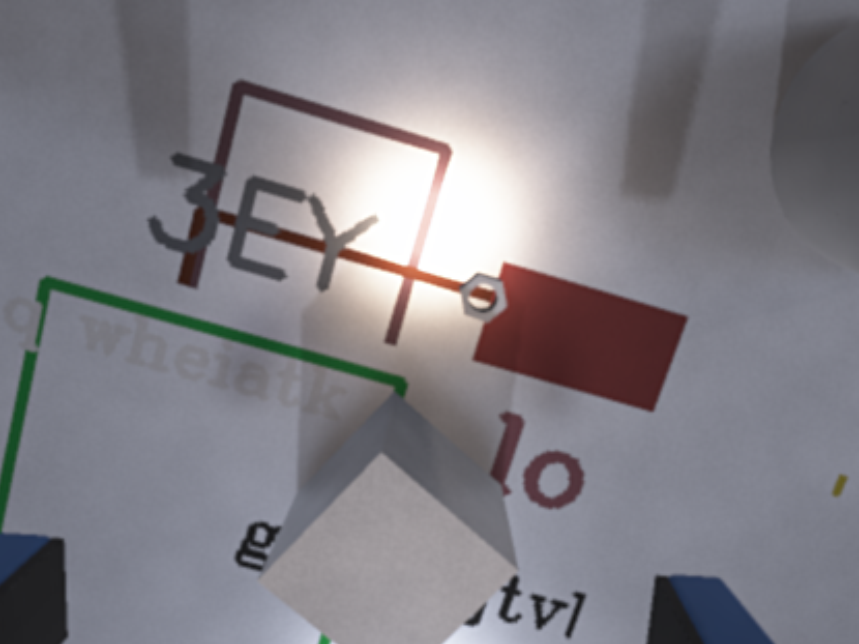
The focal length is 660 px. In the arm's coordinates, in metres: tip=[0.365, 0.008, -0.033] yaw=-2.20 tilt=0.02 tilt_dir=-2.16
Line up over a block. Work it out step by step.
Block: at (392, 541)
Where the gripper would land: (372, 535)
Gap right in the picture ≈ 0.003 m
Gap up in the picture ≈ -0.001 m
Picture right, in the arm's axes = (cos(yaw), sin(yaw)) = (cos(-2.20), sin(-2.20)) = (-0.589, -0.808)
Picture up, in the arm's axes = (-sin(yaw), cos(yaw)) = (0.808, -0.589)
Move = gap right · picture right + gap up · picture up = 0.003 · (-0.589, -0.808) + (-0.001) · (0.808, -0.589) = (-0.003, -0.002) m
Target = tip + move = (0.365, 0.008) + (-0.003, -0.002) = (0.362, 0.006) m
Length of the move = √((-0.003)² + (-0.002)²) = 0.004 m
Already lined up (within 0.02 m)? 0.004 < 0.02, so yes
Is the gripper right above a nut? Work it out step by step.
Nut: at (493, 307)
Where the gripper would land: (372, 535)
Gap right in the picture ≈ 0.022 m
Gap up in the picture ≈ 0.038 m
Picture right, in the arm's axes = (cos(yaw), sin(yaw)) = (cos(-2.20), sin(-2.20)) = (-0.589, -0.808)
Picture up, in the arm's axes = (-sin(yaw), cos(yaw)) = (0.808, -0.589)
Move = gap right · picture right + gap up · picture up = 0.022 · (-0.589, -0.808) + 0.038 · (0.808, -0.589) = (0.018, -0.040) m
Target = tip + move = (0.365, 0.008) + (0.018, -0.040) = (0.383, -0.032) m
Length of the move = √(0.018² + (-0.040)²) = 0.044 m
Lined up (within 0.02 m)? 0.044 ≥ 0.02, so no
